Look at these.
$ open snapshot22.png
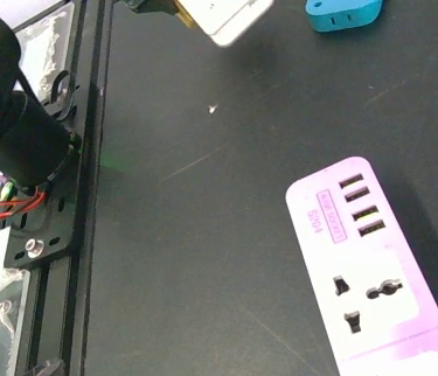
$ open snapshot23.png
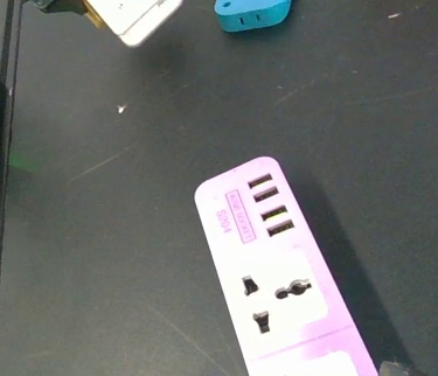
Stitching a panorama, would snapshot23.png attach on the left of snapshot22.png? No.
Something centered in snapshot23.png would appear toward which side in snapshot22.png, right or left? Right.
